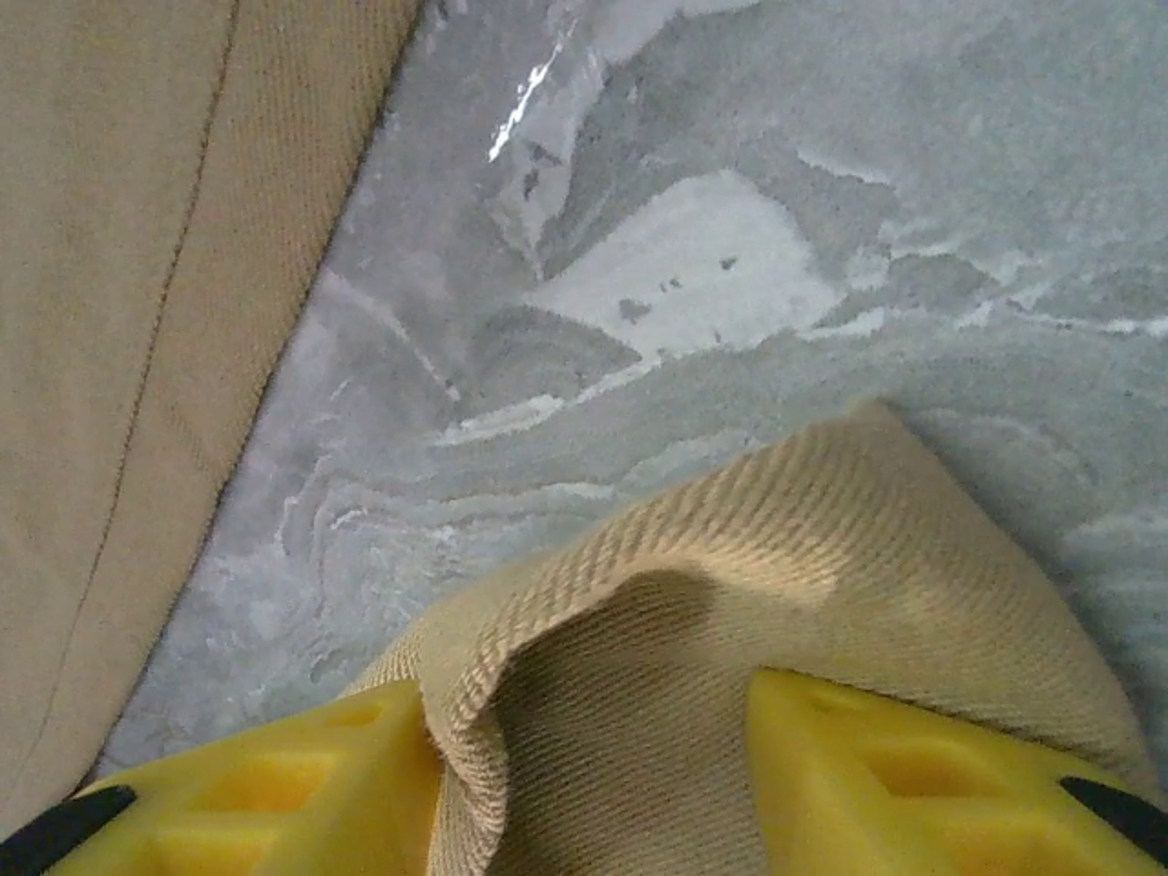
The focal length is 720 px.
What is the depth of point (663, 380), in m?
0.087
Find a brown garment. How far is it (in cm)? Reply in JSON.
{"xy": [581, 676], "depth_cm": 9.4}
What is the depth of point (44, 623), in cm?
21.7
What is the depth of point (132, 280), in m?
0.133
